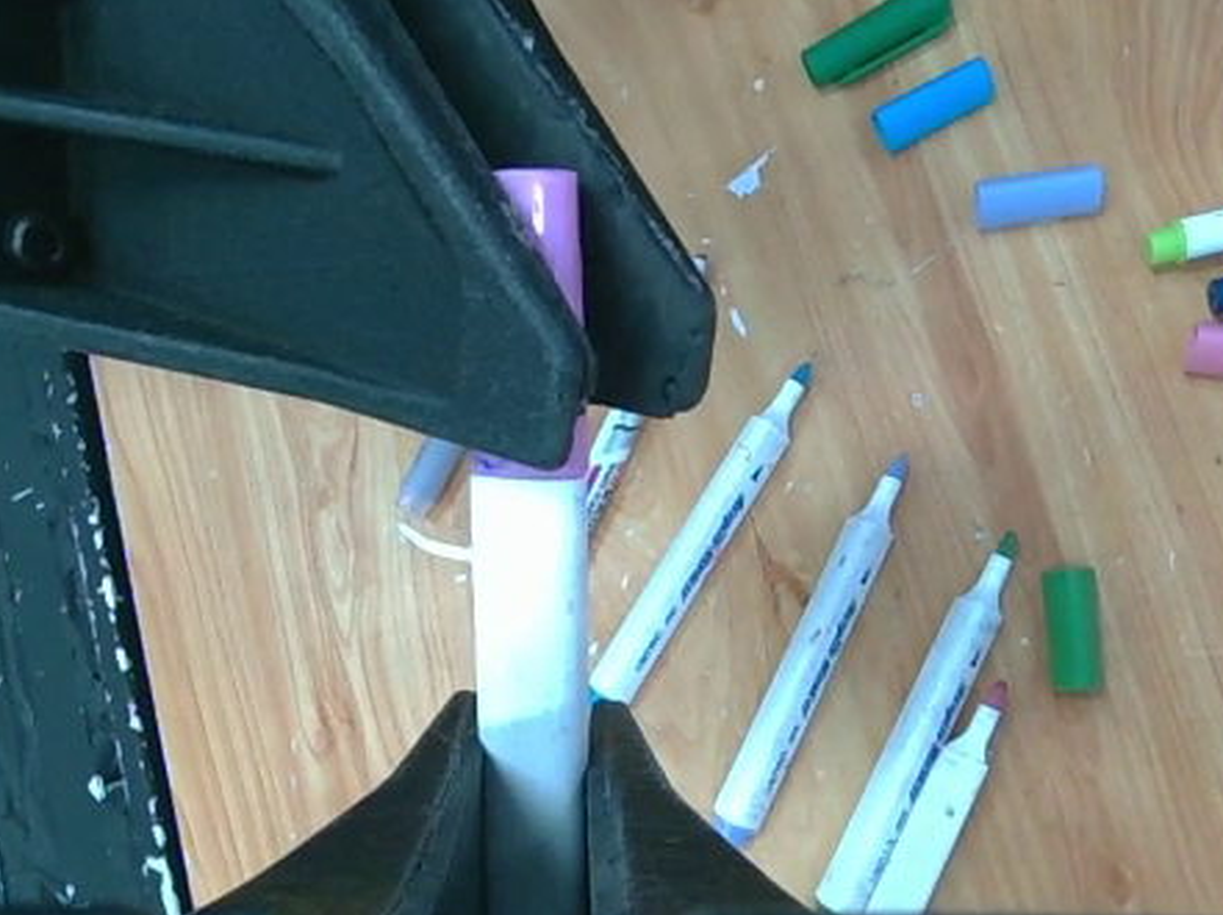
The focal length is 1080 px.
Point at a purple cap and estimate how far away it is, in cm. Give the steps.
Pixel: (1057, 192)
Edges: (977, 206), (1103, 187)
Apparent size = sqrt((1103 - 977)^2 + (206 - 187)^2) = 127 px
True size: about 3.1 cm
Distance = focal length * true size / apparent size = 1080 * 3.1 / 127 = 26.4 cm
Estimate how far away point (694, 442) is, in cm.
30.5
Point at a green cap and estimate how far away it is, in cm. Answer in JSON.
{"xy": [916, 12], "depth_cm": 28.8}
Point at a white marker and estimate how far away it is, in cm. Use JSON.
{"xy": [866, 539], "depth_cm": 27.9}
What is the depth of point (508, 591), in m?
0.113
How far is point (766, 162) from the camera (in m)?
0.306
